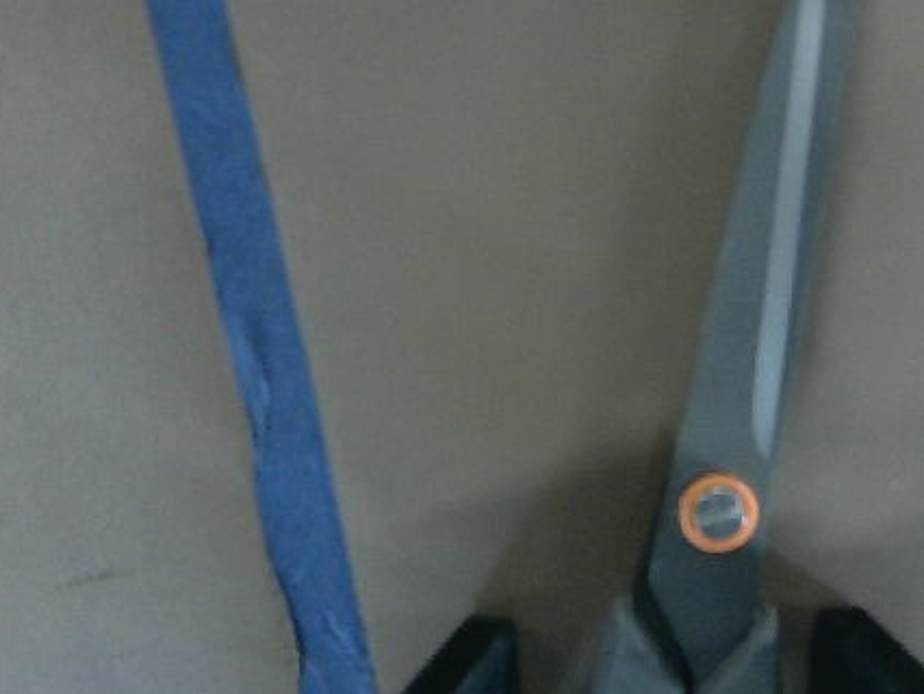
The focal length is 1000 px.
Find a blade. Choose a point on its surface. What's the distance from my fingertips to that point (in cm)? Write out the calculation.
Where the fingertips would meet: at (658, 654), depth ≈ 16.0 cm
Blade: at (701, 593), depth ≈ 13.6 cm
Ahead = object depth − fingertip depth = 13.6 − 16.0 = -2.4 cm
Right of the fingertips ≈ 0.4 cm
Down from the fingertips ≈ -1.7 cm
Straight-line distance = √(ahead² + right² + down²) = √((-2.4)² + 0.4² + (-1.7)²) = 3.0 cm
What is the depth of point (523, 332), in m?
0.139
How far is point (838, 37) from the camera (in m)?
0.134
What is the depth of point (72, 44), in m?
0.131
